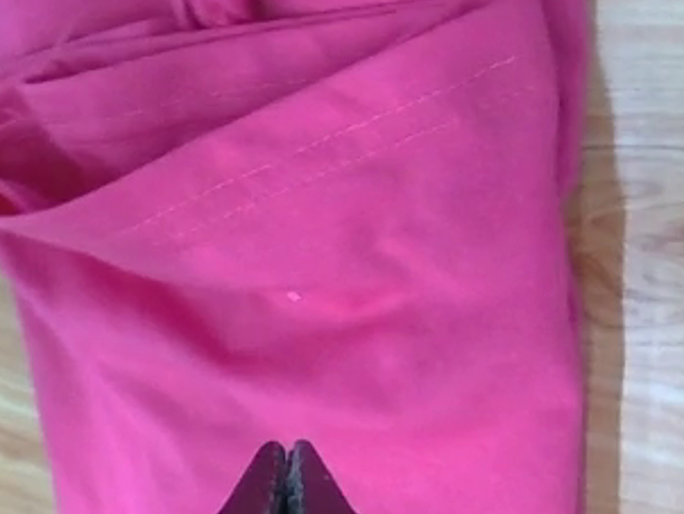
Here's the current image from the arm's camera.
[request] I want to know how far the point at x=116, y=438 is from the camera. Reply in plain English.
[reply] The point at x=116, y=438 has a depth from the camera of 10.9 inches.
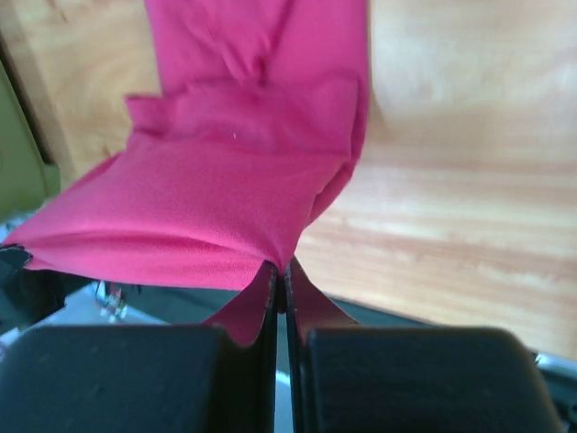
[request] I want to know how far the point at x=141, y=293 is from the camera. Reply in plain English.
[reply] The point at x=141, y=293 has a depth from the camera of 19.1 inches.
